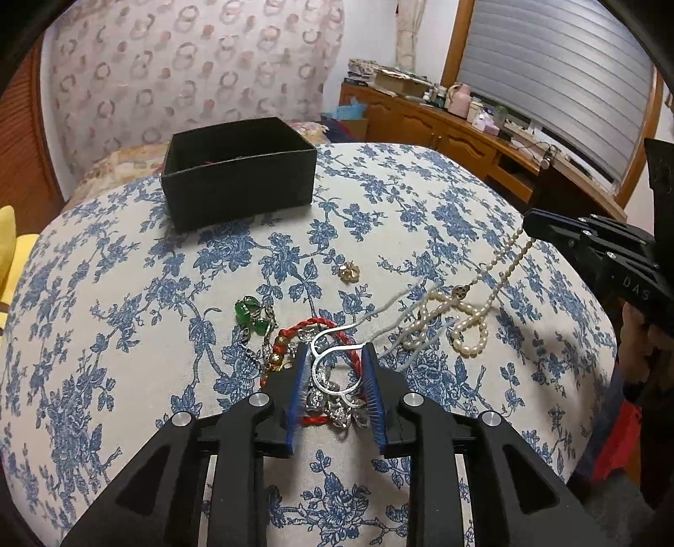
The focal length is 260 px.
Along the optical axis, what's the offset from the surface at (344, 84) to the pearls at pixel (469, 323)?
About -156.4 centimetres.

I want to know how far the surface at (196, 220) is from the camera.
It's about 18.9 centimetres away.

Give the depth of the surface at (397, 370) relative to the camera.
14.3 centimetres from the camera.

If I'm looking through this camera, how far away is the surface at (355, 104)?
Close to 165.2 centimetres.

